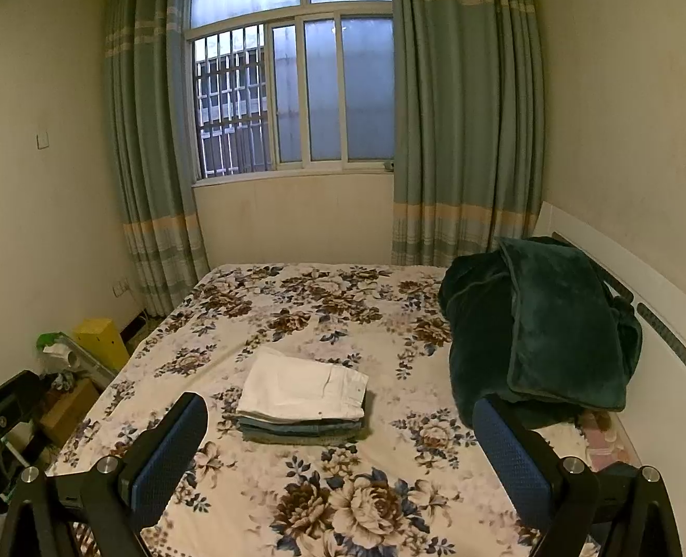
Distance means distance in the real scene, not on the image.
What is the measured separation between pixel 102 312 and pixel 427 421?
2.08 m

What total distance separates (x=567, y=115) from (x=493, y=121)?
410mm

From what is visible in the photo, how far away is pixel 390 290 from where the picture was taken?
144.9cm

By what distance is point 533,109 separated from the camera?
1.32m

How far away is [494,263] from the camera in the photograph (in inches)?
40.79

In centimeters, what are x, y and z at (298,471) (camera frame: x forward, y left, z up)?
(67.5, 10.9, -46.8)

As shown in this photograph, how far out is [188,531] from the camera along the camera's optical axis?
48.8 cm

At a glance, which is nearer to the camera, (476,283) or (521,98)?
(476,283)

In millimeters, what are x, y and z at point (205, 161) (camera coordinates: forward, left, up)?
(1993, 952, 831)

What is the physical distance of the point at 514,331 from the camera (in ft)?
2.47

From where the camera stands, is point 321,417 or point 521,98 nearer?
point 321,417

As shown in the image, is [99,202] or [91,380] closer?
[91,380]

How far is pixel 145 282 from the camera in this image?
80.70 inches

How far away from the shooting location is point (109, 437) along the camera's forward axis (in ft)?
2.30

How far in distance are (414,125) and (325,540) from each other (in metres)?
1.72

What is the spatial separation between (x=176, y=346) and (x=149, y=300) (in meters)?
1.28

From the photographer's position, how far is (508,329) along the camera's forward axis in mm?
782

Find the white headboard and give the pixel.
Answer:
(681, 367)
